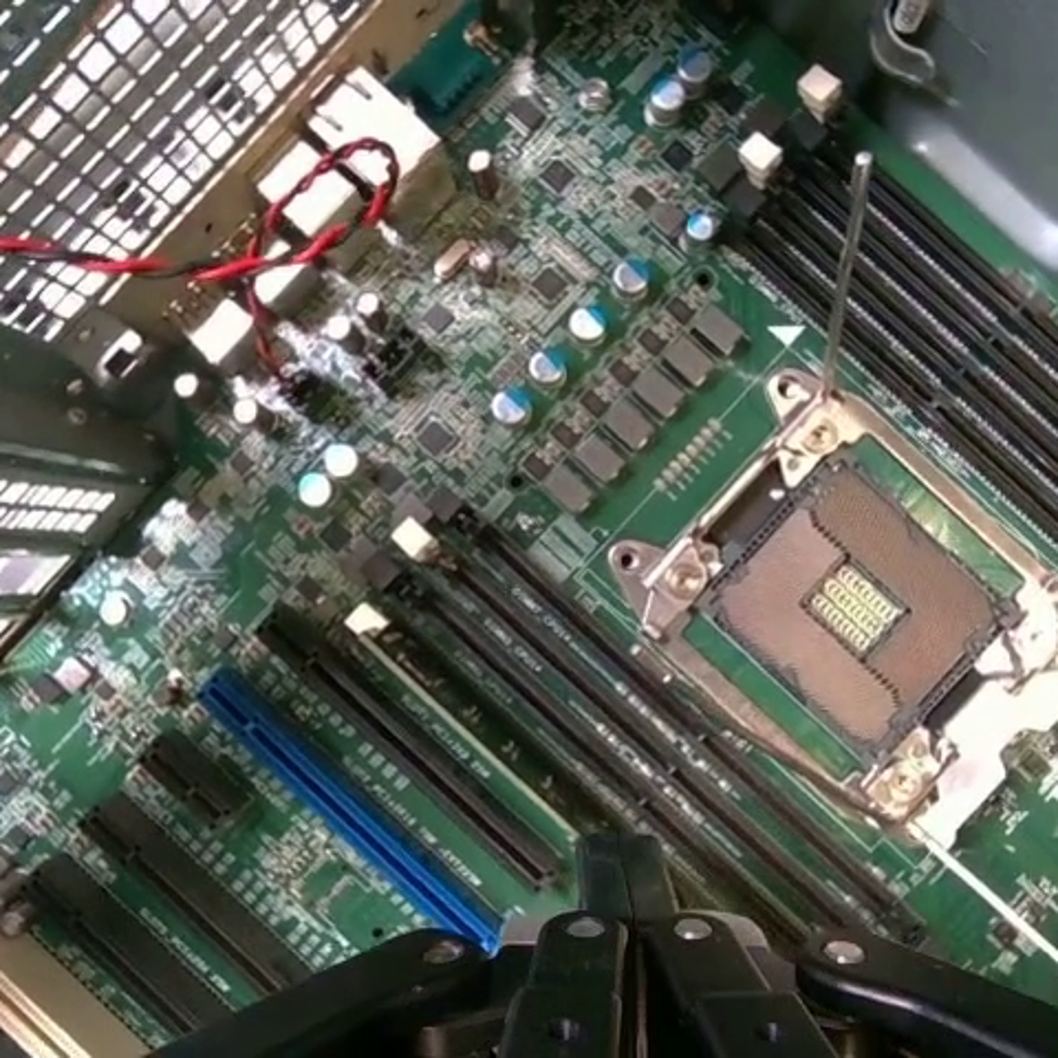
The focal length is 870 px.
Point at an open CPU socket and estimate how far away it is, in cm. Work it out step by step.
Location: (869, 607)
Edge pixels: (746, 735), (967, 492)
Span in the image = sqrt((967 - 746)^2 + (735 - 492)^2) = 328 px
True span ≈ 7.9 cm
Depth = focal length * true span / span in the image = 870 * 7.9 / 328 = 21.0 cm
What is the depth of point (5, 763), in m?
0.210
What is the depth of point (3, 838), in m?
0.209
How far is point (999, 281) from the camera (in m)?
0.202
